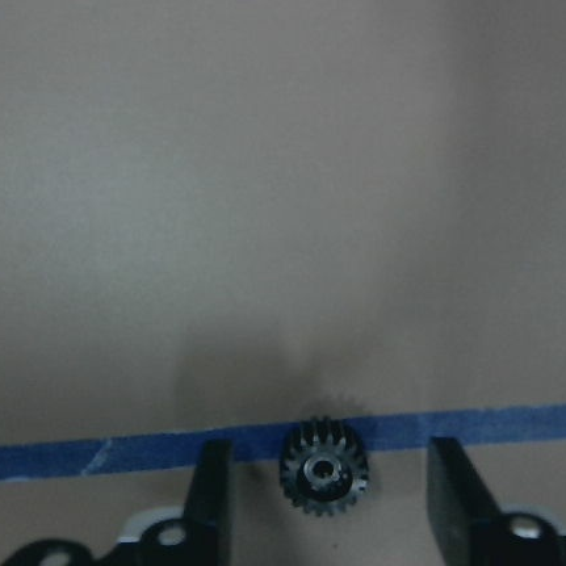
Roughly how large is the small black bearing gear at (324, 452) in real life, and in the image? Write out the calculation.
Real span ~ 2.3 cm
Opposite edges: (324, 418), (324, 512)
Span in the image = 512 - 418 = 94 px
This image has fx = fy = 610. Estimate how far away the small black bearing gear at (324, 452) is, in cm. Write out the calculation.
Depth = focal length * real span / span in the image = 610 * 2.3 / 94 = 14.9 cm
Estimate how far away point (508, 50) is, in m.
0.140
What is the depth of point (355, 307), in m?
0.150
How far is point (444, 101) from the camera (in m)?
0.142
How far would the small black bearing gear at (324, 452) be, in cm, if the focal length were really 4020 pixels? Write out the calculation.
Depth = focal length * real span / span in the image = 4020 * 2.3 / 94 = 98.4 cm
